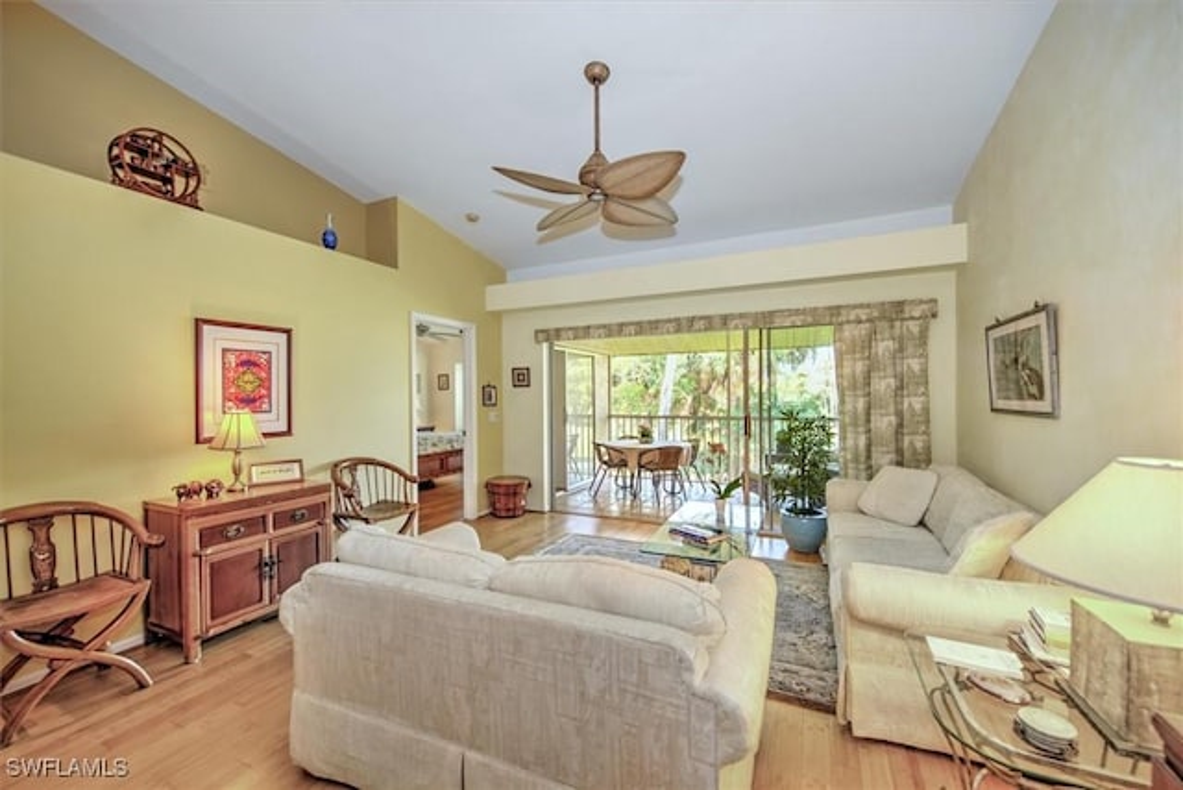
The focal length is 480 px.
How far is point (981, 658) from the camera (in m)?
1.438
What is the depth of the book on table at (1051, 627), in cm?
146.3
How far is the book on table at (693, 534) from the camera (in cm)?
298.6
